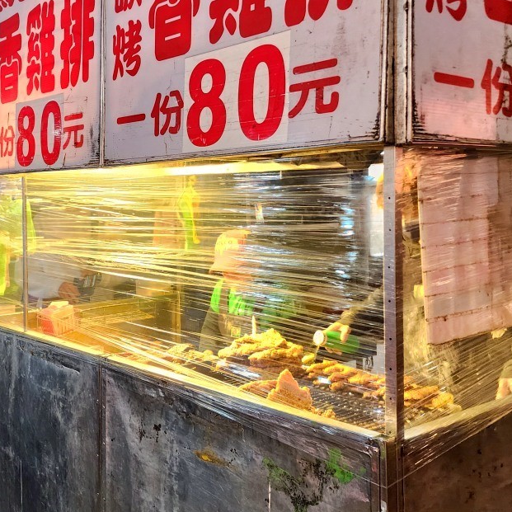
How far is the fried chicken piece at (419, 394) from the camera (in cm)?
229.9
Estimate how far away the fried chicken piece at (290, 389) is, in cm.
252.1
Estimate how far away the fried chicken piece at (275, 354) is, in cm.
320.3
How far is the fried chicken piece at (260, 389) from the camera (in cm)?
274.2
